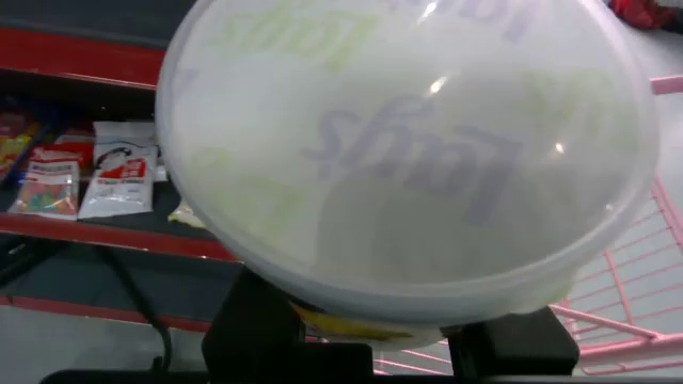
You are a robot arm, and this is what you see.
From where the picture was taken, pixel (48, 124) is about 792 mm away.
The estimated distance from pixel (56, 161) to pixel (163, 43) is 548 mm.
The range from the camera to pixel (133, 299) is 1001 mm.
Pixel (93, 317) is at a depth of 1019 mm.
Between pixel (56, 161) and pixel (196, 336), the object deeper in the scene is pixel (196, 336).
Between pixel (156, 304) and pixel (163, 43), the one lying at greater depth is pixel (156, 304).
